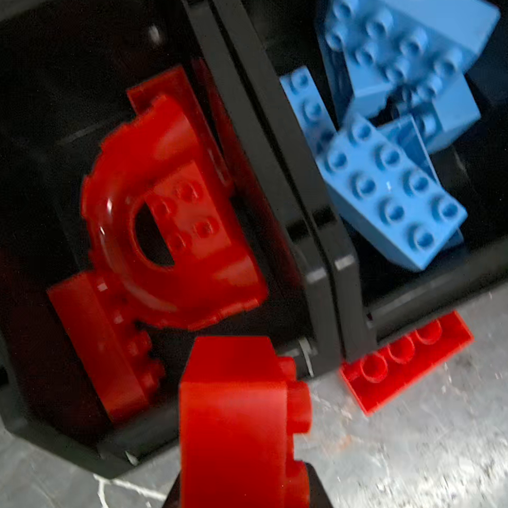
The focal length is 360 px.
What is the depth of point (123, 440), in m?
0.151
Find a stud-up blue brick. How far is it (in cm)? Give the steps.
Location: (389, 199)
Edges: (329, 144), (442, 247)
Span in pixels = sqrt((442 - 329)^2 + (247 - 144)^2) = 153 px
Real span ≈ 6.3 cm
Depth = focal length * real span / span in pixels = 360 * 6.3 / 153 = 14.8 cm
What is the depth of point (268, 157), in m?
0.125
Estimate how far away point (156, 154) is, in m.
0.168
